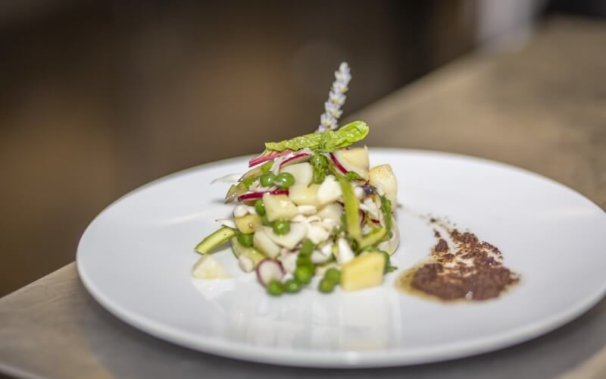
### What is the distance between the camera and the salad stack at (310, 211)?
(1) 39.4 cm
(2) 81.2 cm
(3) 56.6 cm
(3) 56.6 cm

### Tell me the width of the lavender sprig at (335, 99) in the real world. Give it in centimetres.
0.9 cm

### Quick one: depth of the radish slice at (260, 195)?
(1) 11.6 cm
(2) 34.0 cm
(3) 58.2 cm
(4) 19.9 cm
(3) 58.2 cm

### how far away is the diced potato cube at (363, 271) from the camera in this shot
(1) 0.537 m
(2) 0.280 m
(1) 0.537 m

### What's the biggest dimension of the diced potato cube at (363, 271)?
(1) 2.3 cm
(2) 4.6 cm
(1) 2.3 cm

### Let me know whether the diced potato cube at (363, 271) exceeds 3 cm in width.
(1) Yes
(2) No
(2) No

